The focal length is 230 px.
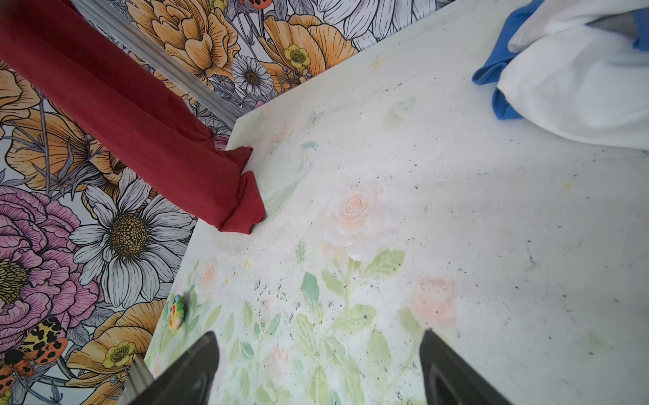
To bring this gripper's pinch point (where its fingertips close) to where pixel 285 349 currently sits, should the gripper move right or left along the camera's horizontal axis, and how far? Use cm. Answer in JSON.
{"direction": "left", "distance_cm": 4.5}

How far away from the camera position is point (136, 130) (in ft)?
1.24

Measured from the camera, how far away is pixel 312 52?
52.8 cm

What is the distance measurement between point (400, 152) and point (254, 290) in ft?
1.04

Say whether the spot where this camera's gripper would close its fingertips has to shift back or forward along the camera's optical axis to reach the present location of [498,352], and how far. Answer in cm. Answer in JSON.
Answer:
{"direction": "forward", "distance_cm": 9.2}

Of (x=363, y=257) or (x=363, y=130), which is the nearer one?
(x=363, y=257)

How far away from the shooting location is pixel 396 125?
336 mm

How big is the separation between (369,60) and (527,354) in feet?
1.51

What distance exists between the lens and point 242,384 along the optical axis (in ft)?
1.12

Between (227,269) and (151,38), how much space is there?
623 mm

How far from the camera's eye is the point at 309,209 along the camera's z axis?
0.39m

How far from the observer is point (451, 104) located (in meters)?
0.29

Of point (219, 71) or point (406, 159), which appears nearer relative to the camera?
point (406, 159)

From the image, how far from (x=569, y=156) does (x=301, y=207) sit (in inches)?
12.89

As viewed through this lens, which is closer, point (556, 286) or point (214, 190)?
point (556, 286)

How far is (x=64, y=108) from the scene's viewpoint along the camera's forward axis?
336 millimetres

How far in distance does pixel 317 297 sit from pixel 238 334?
172 millimetres

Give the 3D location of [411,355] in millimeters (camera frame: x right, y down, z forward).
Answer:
(91, 132, 223)

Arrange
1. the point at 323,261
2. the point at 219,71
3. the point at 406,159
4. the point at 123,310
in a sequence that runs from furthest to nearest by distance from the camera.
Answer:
the point at 219,71
the point at 123,310
the point at 323,261
the point at 406,159

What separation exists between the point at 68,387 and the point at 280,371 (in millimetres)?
578

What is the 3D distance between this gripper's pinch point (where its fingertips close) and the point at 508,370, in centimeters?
18.6

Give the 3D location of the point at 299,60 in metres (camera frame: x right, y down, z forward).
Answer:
(-0.047, -0.350, 0.554)

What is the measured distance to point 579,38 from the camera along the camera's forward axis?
0.19 meters

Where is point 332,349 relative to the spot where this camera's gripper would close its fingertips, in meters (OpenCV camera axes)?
(0.018, 0.104, 0.179)

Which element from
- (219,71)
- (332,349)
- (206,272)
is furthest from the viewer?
(219,71)

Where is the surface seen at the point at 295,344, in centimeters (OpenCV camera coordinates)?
(-3.2, 16.8, 30.9)

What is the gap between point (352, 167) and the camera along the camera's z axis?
0.36 m
